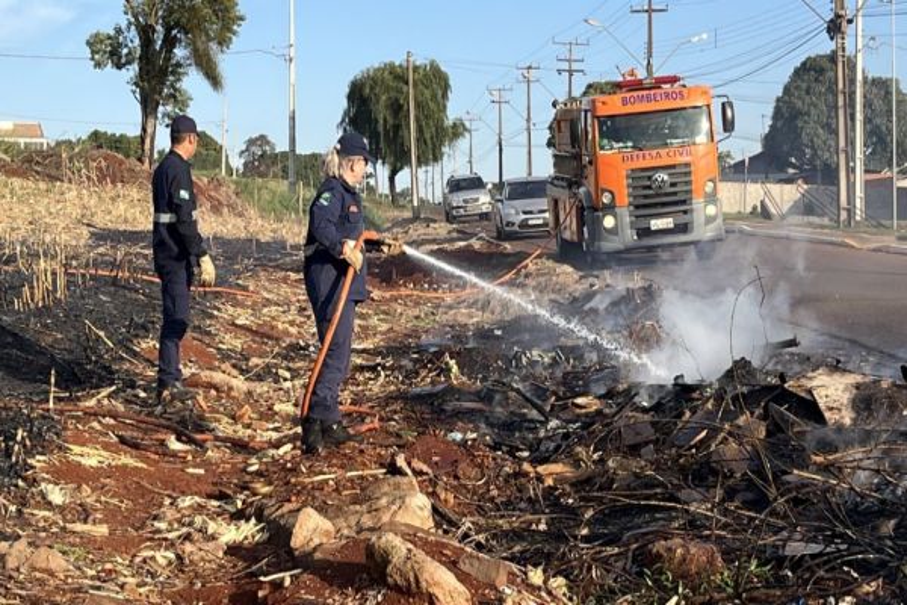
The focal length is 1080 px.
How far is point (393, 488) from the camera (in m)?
5.76
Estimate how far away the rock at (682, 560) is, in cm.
460.9
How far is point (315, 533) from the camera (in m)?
4.98
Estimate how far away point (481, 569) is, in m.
4.52
